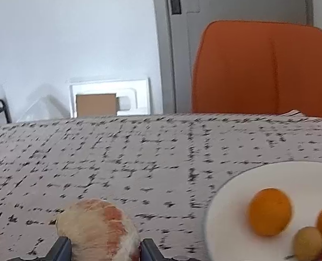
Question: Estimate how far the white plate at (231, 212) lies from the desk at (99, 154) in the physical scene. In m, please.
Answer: Approximately 0.218 m.

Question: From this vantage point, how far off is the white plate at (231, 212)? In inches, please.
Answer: Approximately 9.4 in.

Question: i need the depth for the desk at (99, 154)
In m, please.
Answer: Approximately 0.404 m.

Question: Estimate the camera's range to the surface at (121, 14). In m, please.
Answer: Approximately 1.632 m.

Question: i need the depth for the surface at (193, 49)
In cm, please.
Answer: Approximately 167.5 cm.

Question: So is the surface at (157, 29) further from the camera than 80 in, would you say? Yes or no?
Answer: No.

